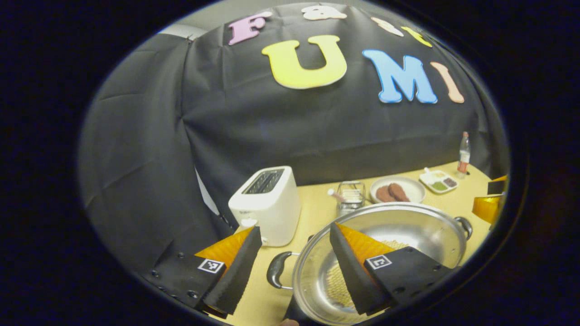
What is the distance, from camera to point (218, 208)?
0.743m

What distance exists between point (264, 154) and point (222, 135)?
0.233 m

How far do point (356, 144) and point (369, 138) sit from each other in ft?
0.201

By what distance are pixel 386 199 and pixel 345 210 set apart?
7.55 inches

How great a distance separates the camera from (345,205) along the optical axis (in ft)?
1.163

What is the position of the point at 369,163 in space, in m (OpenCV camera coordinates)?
(0.352, -0.005, 0.572)

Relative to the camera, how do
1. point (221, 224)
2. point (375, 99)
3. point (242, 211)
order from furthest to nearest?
1. point (221, 224)
2. point (375, 99)
3. point (242, 211)

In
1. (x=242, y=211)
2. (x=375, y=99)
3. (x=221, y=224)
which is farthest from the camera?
(x=221, y=224)

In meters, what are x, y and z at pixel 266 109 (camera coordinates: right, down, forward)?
(-0.098, -0.257, 0.547)

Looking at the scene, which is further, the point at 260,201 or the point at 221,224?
the point at 221,224

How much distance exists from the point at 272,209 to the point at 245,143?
1.410 ft

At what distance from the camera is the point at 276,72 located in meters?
0.485

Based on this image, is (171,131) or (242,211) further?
(171,131)

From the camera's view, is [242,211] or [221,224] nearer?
[242,211]

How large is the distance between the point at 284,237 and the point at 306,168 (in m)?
0.374

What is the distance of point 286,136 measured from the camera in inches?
23.10

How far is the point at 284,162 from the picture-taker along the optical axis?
64.2 cm

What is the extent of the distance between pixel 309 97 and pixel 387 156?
440mm

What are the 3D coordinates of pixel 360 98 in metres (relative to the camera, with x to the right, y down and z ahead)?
(0.280, -0.296, 0.470)

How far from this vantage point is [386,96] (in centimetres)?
43.9

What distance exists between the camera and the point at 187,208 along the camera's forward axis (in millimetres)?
504

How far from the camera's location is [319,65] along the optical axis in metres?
0.454

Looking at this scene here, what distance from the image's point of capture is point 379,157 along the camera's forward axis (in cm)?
55.1
